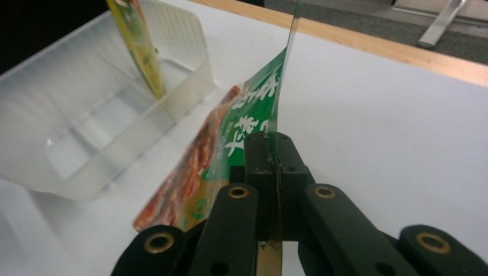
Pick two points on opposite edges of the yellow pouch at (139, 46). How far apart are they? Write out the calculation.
Real span: about 2.4 cm
Edges: (129, 51), (151, 41)
Apparent span = sqrt((151 - 129)^2 + (51 - 41)^2) = 24 px
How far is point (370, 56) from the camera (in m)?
0.318
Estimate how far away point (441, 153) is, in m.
0.231
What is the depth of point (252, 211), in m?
0.064
